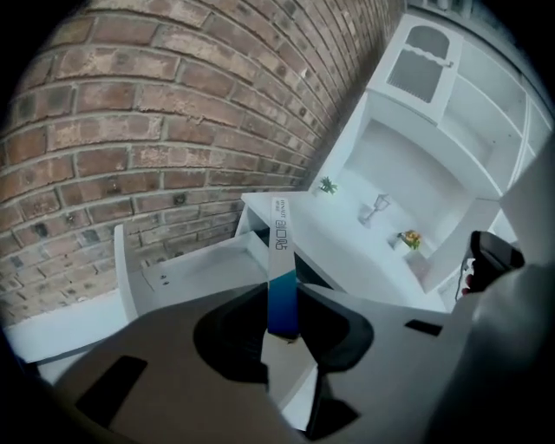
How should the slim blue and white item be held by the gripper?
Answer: Gently, without crushing it.
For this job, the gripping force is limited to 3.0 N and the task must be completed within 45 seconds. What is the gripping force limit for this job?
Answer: The gripping force limit is 3.0 N.
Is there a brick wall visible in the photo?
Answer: Yes, a brick wall is visible.
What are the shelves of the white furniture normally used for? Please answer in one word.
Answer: Storage
What depth would a depth sensor at the camera report for the drawer at (204, 271)? Reply in plain English.
Answer: I'd estimate 30.7 cm.
please estimate depth for the point at (284, 261)
Reply in plain English.
Answer: 10.6 cm, roughly.
